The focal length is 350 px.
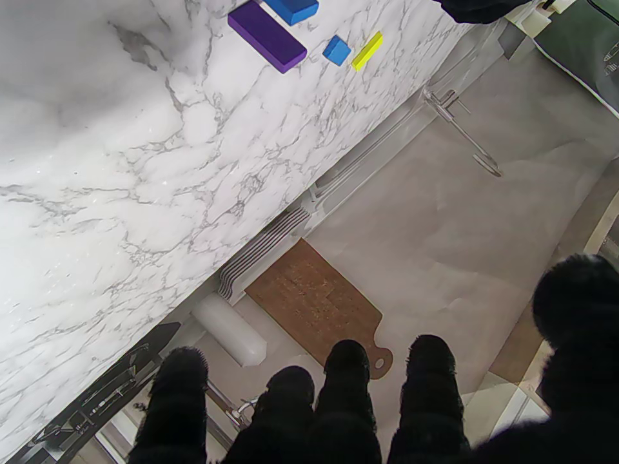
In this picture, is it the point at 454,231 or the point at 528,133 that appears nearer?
the point at 454,231

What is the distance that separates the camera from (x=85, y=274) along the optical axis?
0.978 ft

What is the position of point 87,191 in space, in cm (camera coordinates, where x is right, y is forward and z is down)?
(-13.3, 22.1, -2.4)

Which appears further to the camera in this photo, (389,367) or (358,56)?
(389,367)

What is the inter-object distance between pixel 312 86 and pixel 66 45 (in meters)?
0.258

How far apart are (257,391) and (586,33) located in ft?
10.534

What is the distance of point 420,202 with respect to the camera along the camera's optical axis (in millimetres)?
832

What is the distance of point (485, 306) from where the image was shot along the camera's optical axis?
75.7cm

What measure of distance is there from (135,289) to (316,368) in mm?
385

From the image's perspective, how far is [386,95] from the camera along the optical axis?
67.4 centimetres

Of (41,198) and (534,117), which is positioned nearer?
(41,198)

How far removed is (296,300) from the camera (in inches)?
27.89

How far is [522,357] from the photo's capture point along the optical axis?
71.7 centimetres

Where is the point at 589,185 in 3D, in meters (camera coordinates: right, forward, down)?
(0.805, 0.953, -0.133)

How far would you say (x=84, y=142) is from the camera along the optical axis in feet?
0.628

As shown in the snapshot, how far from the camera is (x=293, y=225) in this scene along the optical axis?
29.88 inches

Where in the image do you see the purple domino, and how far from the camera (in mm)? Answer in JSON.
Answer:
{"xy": [267, 35], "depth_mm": 200}

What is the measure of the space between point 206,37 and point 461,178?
811 mm
